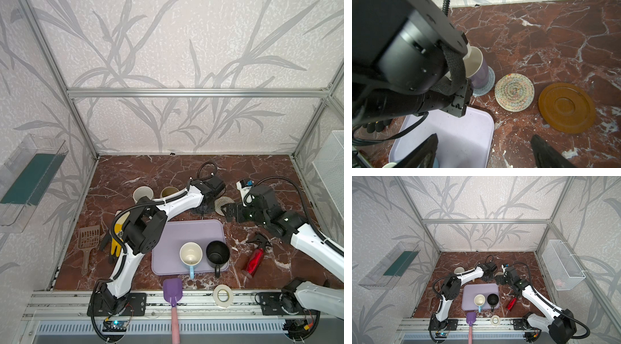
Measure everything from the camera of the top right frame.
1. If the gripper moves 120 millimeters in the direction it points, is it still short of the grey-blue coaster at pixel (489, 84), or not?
yes
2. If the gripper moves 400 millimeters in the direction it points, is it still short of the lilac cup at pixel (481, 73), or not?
no
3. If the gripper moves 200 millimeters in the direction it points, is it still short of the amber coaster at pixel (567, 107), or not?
no
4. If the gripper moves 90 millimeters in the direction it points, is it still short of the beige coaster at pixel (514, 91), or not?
yes
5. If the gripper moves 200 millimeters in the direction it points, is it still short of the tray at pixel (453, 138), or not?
no
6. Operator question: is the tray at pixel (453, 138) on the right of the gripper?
no
